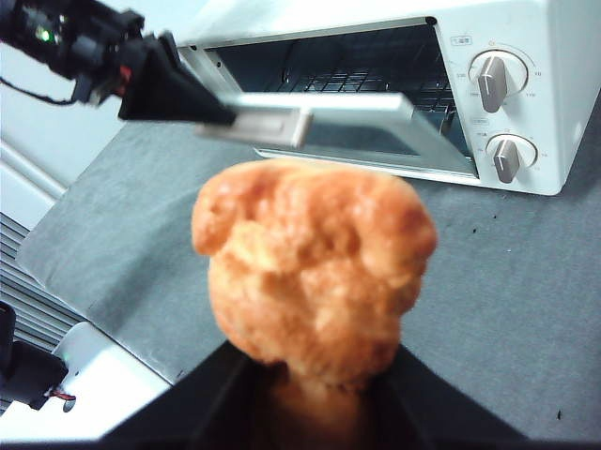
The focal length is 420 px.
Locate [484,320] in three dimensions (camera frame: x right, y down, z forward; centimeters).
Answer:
(14.1, 7.7, 34.0)

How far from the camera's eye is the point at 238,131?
386 millimetres

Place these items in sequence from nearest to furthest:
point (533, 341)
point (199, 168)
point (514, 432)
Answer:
point (514, 432), point (533, 341), point (199, 168)

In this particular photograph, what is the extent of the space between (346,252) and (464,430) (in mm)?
35

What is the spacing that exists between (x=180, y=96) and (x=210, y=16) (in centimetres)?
12.4

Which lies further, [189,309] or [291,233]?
[189,309]

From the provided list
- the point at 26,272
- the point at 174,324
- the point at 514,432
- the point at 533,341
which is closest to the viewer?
the point at 514,432

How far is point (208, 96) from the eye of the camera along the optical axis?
37.2 centimetres

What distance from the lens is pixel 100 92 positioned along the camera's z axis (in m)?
0.346

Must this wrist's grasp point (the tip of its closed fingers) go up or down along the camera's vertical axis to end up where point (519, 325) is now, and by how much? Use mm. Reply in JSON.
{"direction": "down", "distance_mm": 49}

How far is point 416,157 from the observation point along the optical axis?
0.402 metres

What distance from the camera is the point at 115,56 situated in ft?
1.084

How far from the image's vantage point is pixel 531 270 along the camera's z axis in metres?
0.344

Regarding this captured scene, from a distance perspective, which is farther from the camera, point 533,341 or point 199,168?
point 199,168

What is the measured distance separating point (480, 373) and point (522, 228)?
0.132m

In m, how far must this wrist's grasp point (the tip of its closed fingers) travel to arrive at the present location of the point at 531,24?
0.219

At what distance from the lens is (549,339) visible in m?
0.310

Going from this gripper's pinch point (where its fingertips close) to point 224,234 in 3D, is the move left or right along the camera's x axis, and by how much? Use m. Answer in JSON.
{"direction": "left", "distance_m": 0.018}

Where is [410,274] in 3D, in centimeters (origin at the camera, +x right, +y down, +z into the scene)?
(2.0, 1.0, 8.1)

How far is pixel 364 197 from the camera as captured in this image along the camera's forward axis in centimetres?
8.1

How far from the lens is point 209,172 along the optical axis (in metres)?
0.650

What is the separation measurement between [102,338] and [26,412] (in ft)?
0.430

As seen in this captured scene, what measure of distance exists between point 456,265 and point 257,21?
277 millimetres

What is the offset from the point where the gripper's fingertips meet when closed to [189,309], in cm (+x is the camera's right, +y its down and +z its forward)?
(-14.1, 7.2, 37.8)

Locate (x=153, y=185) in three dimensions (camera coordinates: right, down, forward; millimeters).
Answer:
(-257, -64, 705)

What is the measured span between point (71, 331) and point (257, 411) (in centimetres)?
59.1

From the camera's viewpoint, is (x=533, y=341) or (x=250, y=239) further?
(x=533, y=341)
